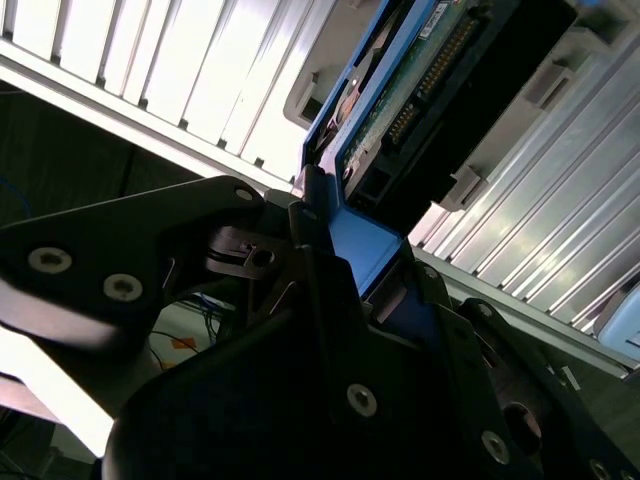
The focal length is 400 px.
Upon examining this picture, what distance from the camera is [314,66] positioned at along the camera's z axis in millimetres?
344

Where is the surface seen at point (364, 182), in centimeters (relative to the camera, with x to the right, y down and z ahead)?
(1.5, -1.8, 13.1)

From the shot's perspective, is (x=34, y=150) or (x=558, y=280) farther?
(x=34, y=150)

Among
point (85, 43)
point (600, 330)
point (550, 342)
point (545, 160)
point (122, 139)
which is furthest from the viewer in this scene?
point (122, 139)

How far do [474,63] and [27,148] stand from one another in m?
1.517

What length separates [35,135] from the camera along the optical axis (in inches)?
48.15

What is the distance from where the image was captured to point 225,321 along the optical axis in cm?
129.5

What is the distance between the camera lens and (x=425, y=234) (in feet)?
1.436

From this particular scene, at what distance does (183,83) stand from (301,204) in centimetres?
29.8

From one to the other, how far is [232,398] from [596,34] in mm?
369

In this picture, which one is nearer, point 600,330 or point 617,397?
point 600,330

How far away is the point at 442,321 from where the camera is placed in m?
0.096

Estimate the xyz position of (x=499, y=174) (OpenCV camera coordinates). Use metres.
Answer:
(0.183, -0.064, 0.400)

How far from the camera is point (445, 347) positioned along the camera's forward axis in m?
0.088

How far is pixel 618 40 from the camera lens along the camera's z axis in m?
0.303

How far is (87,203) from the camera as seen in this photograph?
134.0cm

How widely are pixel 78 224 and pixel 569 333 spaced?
0.581 metres
